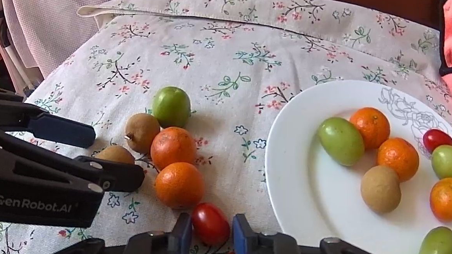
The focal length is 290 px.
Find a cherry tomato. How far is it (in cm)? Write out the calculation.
Position in the image: (211, 222)
Opposite edges: (207, 202), (214, 245)
Apparent size = √((214 − 207)² + (245 − 202)²) = 44 px
True size ≈ 2.6 cm
Depth = focal length × true size ÷ apparent size = 290 × 2.6 ÷ 44 = 17.1 cm
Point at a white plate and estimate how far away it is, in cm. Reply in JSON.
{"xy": [276, 170], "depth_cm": 18.1}
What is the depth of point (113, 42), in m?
0.330
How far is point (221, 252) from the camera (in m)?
0.166
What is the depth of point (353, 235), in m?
0.162
